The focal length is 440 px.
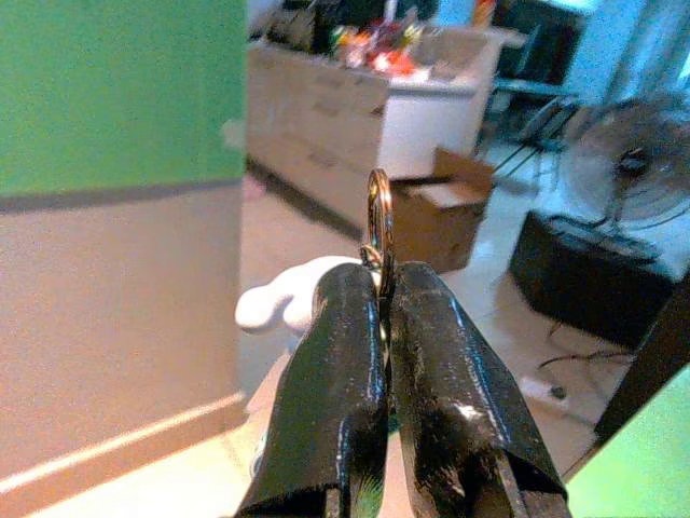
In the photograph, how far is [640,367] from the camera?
92.9 cm

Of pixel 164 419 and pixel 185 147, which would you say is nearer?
pixel 185 147

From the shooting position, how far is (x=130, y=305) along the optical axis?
763mm

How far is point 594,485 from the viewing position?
0.394 meters

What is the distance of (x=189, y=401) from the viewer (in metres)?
0.914

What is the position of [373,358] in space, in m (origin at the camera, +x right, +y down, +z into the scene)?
(0.004, 0.016, 0.066)

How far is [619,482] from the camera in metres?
0.399

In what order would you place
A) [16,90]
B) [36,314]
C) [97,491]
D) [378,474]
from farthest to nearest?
[97,491]
[36,314]
[16,90]
[378,474]

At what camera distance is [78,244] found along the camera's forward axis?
0.668 m

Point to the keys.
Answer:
(378,221)

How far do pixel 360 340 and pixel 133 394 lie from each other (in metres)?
0.903

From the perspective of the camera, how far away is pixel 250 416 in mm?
1064

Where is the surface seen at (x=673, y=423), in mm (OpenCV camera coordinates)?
(348, 180, 466)

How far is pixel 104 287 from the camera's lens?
722mm

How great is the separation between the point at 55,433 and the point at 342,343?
93.3 cm

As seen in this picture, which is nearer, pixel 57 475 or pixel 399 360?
pixel 399 360

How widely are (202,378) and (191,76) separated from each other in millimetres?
585

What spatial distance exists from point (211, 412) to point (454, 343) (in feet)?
3.265
